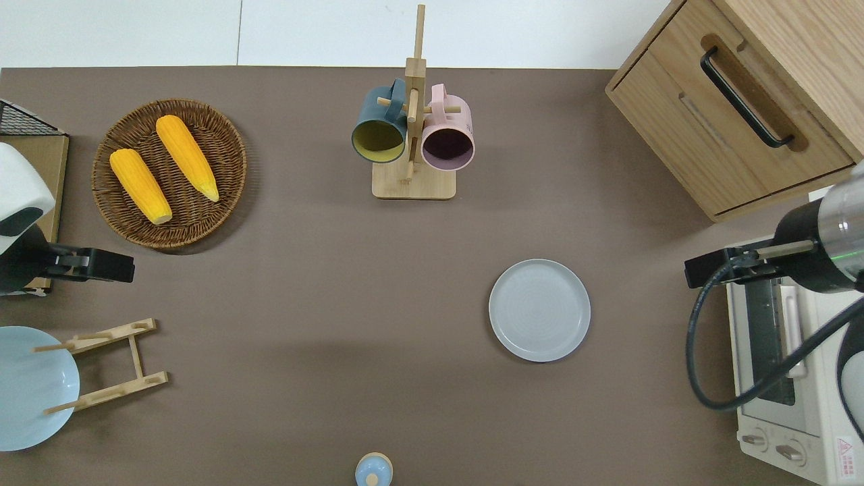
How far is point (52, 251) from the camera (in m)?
0.430
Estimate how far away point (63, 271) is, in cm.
44.3
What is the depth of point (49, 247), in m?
0.427
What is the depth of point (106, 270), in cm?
45.7
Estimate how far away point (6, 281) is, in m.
0.396
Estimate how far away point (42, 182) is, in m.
0.370
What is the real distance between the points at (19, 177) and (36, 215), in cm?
3.1
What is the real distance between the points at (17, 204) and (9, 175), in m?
0.025
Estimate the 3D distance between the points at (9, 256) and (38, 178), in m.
0.075
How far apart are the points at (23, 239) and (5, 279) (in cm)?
3.5
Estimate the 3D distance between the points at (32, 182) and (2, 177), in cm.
1.9
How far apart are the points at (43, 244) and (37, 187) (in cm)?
8.6
